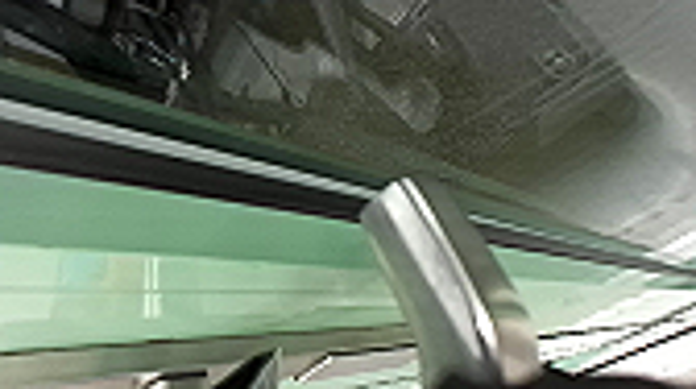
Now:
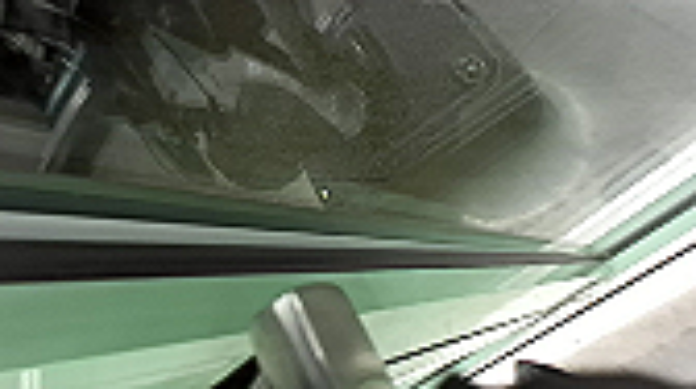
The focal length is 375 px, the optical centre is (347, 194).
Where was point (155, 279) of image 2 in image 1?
[288, 212]
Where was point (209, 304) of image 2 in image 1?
[334, 250]
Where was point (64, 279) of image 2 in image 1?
[206, 195]
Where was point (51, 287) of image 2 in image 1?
[195, 202]
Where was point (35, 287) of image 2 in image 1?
[180, 199]
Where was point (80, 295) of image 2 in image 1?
[219, 217]
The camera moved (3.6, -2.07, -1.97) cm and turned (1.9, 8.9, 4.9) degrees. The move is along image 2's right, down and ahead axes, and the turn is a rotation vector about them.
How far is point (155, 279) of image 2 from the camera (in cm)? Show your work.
Same point in image 1: (288, 212)
Lens distortion: small
Corrected for the turn = (288, 212) rotated by (-1.9, -8.9, -4.9) degrees = (229, 233)
Parallax in x = 229 - 155 = 74 px
Pixels from centre = 229 - 347 = -118 px
Depth = (focal length * move right - pixels from centre * move ahead) / parallax = (375 * 3.6 - (-118) * (-1.97)) / 74 = (1350 - 232.46) / 74 = 1117.54 / 74 = 15.1 cm
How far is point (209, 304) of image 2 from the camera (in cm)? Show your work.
Same point in image 1: (334, 250)
Lens distortion: small
Corrected for the turn = (334, 250) rotated by (-1.9, -8.9, -4.9) degrees = (280, 267)
Parallax in x = 280 - 209 = 71 px
Pixels from centre = 280 - 347 = -67 px
Depth = (focal length * move right - pixels from centre * move ahead) / parallax = (375 * 3.6 - (-67) * (-1.97)) / 71 = (1350 - 131.99) / 71 = 1218.01 / 71 = 17.2 cm
